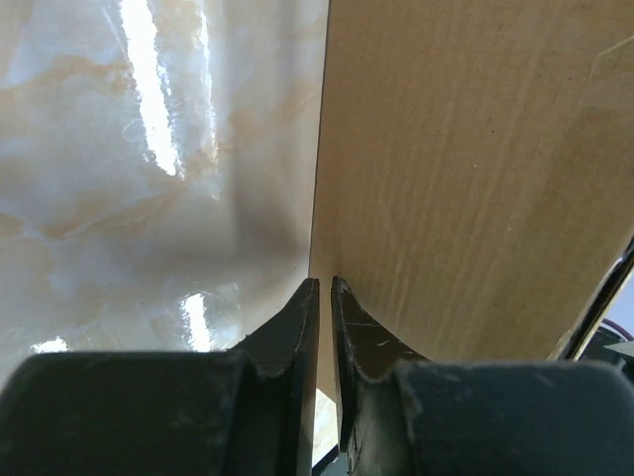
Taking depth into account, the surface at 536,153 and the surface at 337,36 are 0.064 m apart.
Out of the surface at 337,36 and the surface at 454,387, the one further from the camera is the surface at 337,36.
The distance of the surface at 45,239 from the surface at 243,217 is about 0.054 m.
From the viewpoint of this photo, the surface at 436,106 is 0.109 m away.
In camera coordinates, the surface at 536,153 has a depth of 0.098 m.
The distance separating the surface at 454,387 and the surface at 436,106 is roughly 0.094 m.
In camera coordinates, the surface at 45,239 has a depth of 0.086 m.
